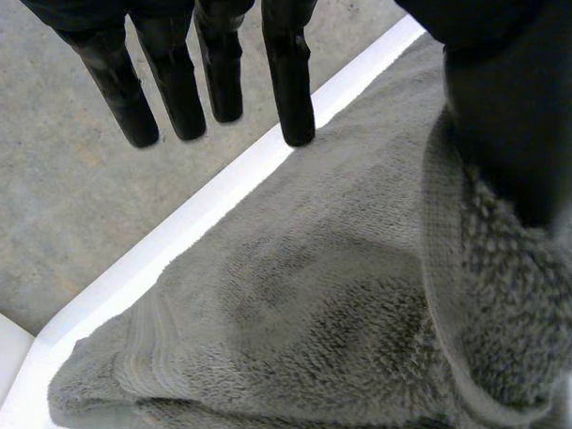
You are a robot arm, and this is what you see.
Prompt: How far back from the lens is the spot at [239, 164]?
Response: 62.0 centimeters

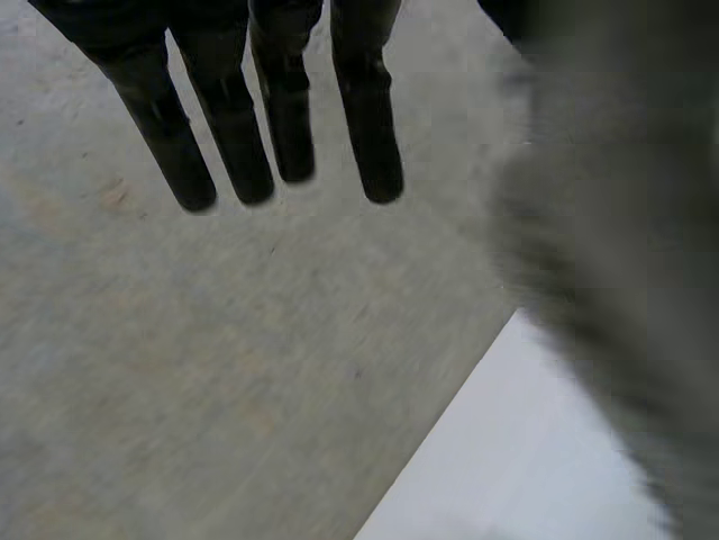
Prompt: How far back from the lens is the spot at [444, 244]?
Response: 54.6 centimeters

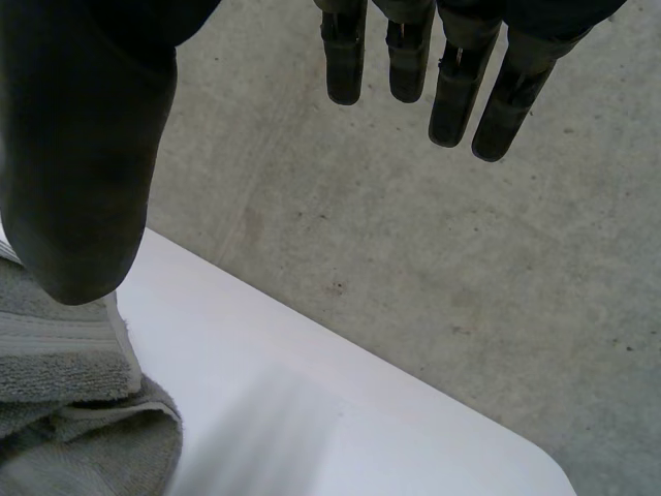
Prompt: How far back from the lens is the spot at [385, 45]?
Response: 60.6 centimeters

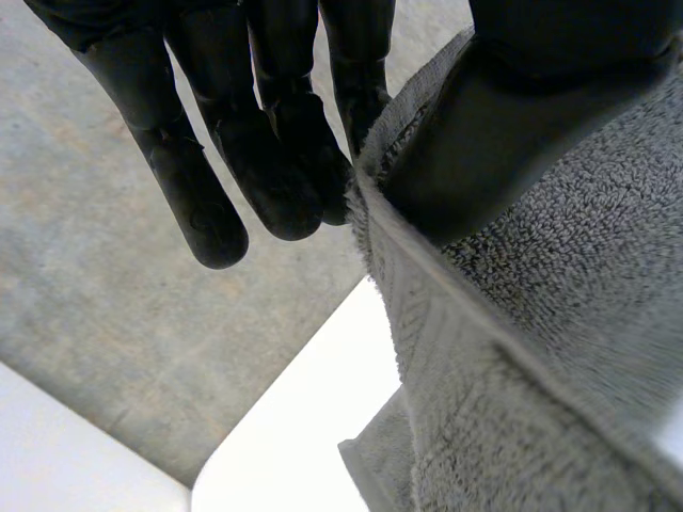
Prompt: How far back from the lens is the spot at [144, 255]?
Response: 57.8 centimeters

